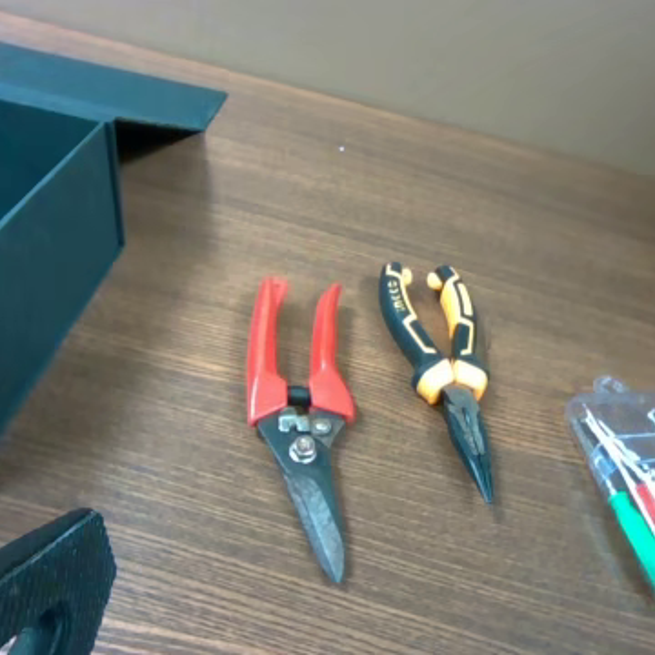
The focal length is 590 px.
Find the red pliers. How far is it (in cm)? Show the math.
Location: (301, 415)
Endpoints: (257, 431), (341, 431)
Size in the image = 341 − 257 = 84 px
Real size ≈ 3.9 cm
Depth = focal length × real size / size in the image = 590 × 3.9 / 84 = 27.4 cm
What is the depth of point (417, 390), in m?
0.31
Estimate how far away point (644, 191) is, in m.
0.58
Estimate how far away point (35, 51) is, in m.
0.51
